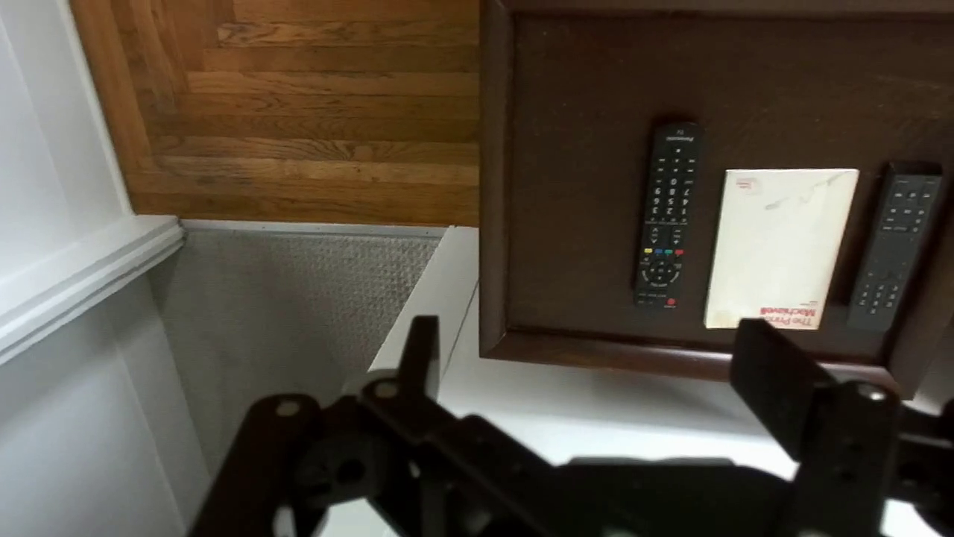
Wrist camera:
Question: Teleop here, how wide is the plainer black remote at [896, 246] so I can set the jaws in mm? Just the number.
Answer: 50

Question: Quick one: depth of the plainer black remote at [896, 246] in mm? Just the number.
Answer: 549

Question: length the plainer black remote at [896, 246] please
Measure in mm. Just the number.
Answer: 177

